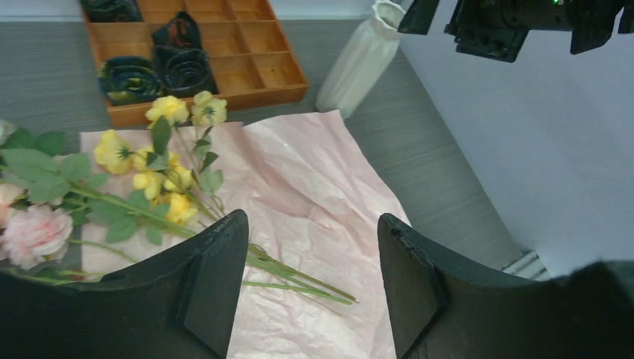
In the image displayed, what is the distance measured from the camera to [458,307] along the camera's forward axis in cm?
6.5

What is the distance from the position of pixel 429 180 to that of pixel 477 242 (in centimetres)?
16.4

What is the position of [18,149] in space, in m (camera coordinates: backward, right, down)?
(-0.374, -0.350, -0.038)

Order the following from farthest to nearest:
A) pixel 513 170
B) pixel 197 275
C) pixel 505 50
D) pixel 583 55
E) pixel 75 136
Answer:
1. pixel 513 170
2. pixel 583 55
3. pixel 75 136
4. pixel 505 50
5. pixel 197 275

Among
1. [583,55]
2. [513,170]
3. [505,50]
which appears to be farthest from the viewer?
[513,170]

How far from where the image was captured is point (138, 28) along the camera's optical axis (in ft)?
1.809

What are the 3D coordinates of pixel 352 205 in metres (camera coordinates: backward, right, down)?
(-0.539, 0.060, 0.039)

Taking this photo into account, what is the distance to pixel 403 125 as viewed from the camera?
747 mm

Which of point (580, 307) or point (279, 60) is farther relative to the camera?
point (279, 60)

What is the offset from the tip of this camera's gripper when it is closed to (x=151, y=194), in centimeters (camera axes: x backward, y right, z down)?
(-29.4, -22.6, 0.0)

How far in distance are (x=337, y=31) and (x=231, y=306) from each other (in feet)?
2.662

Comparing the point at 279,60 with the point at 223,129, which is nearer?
the point at 223,129

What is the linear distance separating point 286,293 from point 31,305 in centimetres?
48.7

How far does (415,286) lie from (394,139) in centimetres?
65.3

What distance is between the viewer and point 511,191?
2.420ft

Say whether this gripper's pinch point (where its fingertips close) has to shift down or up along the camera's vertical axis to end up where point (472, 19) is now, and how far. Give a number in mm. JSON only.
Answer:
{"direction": "up", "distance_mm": 180}

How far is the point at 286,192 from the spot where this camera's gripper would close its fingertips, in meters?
0.402

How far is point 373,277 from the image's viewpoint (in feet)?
1.850

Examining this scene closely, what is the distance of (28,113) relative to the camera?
0.475m

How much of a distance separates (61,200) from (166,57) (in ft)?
0.872

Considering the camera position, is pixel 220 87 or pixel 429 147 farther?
pixel 429 147

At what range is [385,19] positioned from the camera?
52.2 cm

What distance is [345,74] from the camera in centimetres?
57.1

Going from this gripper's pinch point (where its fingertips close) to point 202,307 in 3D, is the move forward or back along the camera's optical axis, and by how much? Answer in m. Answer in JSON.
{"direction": "back", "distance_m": 0.058}

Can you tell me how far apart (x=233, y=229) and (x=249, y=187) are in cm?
43.3

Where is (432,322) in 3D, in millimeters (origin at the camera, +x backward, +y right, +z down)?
(-80, 29, 35)

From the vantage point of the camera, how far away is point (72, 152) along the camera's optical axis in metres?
0.472
